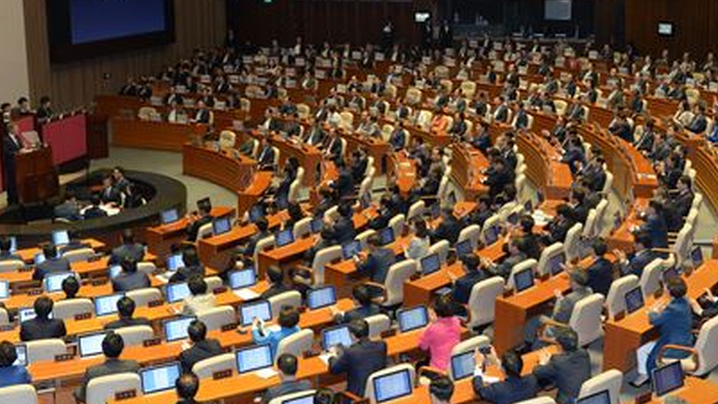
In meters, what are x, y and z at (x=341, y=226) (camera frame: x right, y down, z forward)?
(-0.25, 0.34, 15.86)

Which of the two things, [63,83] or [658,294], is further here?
[63,83]

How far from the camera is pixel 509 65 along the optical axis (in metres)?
32.8

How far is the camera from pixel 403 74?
3219 centimetres

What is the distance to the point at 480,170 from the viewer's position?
67.8ft

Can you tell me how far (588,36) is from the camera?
123ft

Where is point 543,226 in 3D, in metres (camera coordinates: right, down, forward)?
(2.60, 0.34, 15.89)

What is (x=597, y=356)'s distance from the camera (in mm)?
12875

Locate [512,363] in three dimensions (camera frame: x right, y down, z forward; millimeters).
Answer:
(1303, 1370, 9564)

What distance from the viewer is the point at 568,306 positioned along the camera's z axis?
1213 centimetres

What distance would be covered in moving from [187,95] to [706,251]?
16972mm

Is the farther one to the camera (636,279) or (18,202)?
(18,202)

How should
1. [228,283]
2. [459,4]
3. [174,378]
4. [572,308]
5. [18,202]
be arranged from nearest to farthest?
[174,378], [572,308], [228,283], [18,202], [459,4]

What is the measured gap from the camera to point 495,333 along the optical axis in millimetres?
13025

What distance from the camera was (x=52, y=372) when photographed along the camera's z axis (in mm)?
10776

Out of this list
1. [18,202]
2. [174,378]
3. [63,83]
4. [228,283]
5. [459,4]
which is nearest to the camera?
[174,378]

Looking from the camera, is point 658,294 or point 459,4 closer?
point 658,294

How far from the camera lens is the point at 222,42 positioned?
37.8 meters

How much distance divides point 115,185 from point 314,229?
18.4 feet

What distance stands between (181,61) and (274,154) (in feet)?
42.4

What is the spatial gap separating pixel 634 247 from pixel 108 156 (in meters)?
16.0

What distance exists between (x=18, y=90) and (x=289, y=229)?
529 inches

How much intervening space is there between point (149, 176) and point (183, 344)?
1179 centimetres
